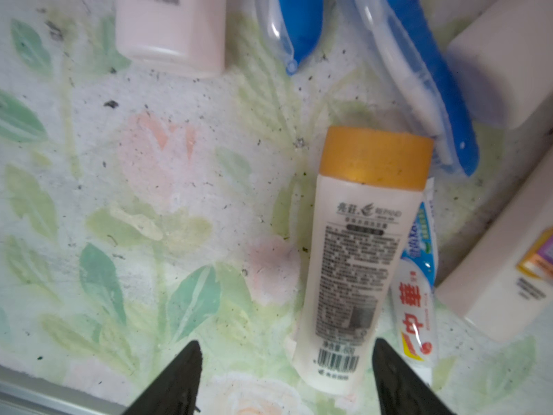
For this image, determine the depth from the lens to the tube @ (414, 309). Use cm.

Its depth is about 11.1 cm.

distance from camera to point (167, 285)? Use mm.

It's about 135 mm away.

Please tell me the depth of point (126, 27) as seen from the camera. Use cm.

I'd estimate 8.2 cm.

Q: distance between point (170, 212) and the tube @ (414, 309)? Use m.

Just about 0.132 m.

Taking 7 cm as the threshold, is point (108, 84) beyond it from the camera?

yes

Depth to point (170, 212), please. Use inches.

4.9 in from the camera.

